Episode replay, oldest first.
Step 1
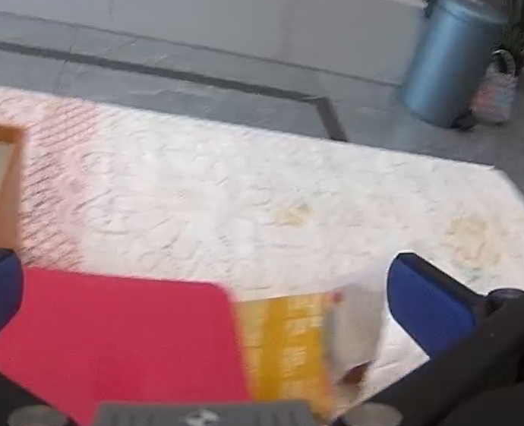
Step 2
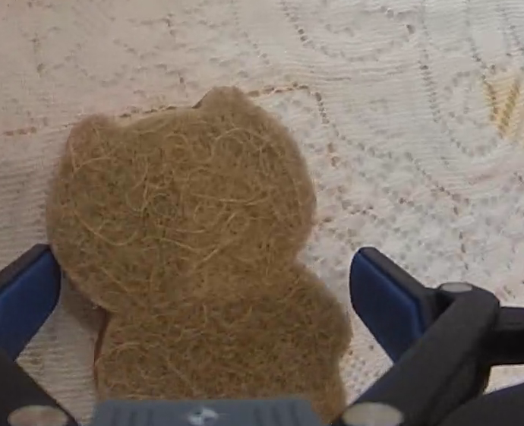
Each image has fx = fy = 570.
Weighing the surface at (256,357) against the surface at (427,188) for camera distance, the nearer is the surface at (256,357).
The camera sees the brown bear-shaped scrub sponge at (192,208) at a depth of 0.2 m.
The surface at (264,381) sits 0.2 m from the camera.
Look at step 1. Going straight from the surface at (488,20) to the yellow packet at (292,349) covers 1.5 m.
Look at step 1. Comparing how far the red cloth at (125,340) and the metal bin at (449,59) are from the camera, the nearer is the red cloth.
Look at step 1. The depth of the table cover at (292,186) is 0.6 m.
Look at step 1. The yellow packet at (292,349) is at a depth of 0.3 m.
